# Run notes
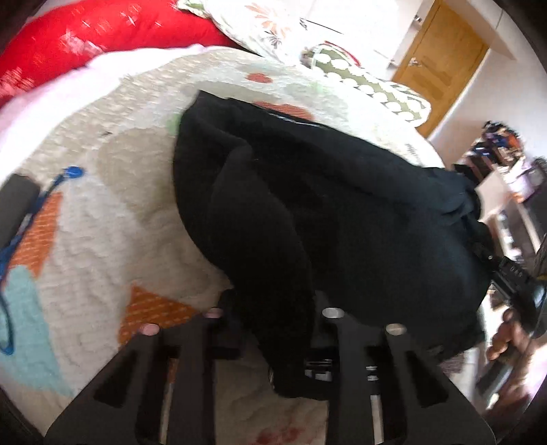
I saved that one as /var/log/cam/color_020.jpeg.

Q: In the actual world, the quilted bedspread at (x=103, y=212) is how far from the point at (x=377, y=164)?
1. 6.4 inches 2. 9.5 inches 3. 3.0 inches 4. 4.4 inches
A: 2.
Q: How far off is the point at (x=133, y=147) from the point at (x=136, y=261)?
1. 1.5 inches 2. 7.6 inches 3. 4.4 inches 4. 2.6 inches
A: 3.
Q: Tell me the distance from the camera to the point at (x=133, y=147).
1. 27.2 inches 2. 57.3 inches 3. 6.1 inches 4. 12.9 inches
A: 3.
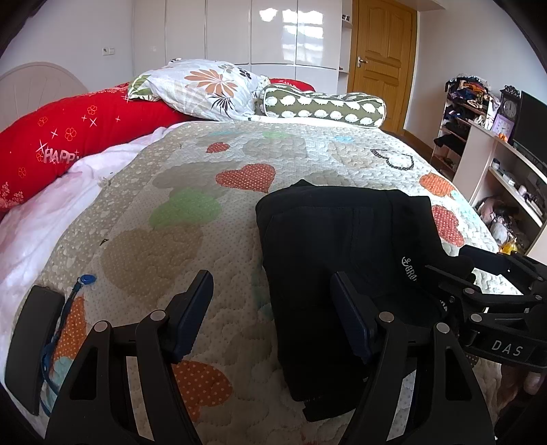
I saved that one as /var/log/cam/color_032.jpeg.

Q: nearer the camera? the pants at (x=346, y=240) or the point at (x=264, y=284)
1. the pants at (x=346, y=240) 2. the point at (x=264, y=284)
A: 1.
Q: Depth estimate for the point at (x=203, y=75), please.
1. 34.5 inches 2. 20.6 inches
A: 2.
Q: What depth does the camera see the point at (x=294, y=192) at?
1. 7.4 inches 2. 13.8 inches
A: 1.
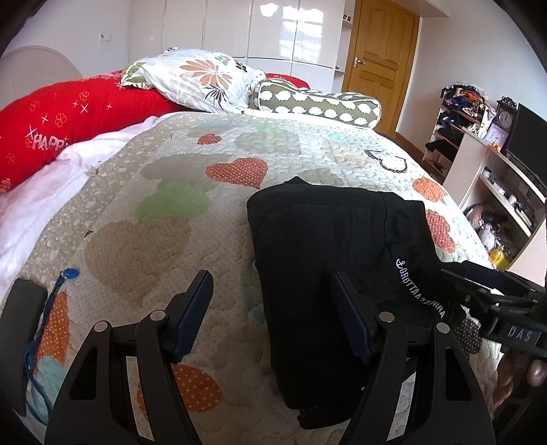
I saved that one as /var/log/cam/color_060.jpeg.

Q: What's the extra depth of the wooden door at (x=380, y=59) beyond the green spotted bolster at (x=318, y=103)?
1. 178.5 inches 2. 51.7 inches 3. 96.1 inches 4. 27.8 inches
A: 2.
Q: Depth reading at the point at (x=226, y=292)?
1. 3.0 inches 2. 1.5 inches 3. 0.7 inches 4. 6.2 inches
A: 4.
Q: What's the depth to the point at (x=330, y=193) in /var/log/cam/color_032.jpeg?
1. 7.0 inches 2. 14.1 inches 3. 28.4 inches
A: 1.
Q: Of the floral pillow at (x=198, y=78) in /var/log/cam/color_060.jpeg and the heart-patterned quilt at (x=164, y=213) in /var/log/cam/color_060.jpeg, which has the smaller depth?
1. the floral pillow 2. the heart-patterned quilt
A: 2.
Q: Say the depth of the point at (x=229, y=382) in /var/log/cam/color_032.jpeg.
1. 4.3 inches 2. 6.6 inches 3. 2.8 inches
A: 1.
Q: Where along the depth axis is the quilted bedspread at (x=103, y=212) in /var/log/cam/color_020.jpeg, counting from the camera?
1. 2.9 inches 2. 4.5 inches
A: 2.
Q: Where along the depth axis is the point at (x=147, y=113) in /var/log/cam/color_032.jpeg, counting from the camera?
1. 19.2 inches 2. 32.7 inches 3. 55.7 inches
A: 1.
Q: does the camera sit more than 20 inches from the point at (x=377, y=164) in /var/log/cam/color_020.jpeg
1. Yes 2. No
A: 2.
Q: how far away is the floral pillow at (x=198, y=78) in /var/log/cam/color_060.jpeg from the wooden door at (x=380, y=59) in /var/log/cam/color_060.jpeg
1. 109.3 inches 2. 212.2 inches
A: 1.
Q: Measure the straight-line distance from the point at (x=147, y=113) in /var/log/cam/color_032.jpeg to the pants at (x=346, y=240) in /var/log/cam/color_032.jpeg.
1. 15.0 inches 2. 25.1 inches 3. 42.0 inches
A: 2.
